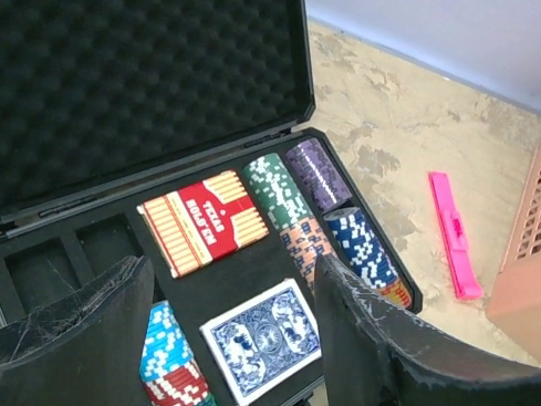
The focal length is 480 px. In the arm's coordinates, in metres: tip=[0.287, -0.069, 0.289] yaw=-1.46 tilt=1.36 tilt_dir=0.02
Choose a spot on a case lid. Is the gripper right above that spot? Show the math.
Case lid: pixel (99, 40)
Spot straight below the gripper: (115, 379)
Gap right in the picture ≈ -0.060 m
Gap up in the picture ≈ 0.232 m
Picture right, in the arm's axes = (cos(yaw), sin(yaw)) = (cos(-1.46), sin(-1.46)) = (0.111, -0.994)
Picture up, in the arm's axes = (-sin(yaw), cos(yaw)) = (0.994, 0.111)
Move = gap right * picture right + gap up * picture up = -0.060 * (0.111, -0.994) + 0.232 * (0.994, 0.111) = (0.224, 0.085) m
Target = tip + move = (0.287, -0.069) + (0.224, 0.085) = (0.511, 0.016) m
Length of the move = sqrt(0.224^2 + 0.085^2) = 0.240 m
Lined up (within 0.02 m)? 0.240 >= 0.02, so no
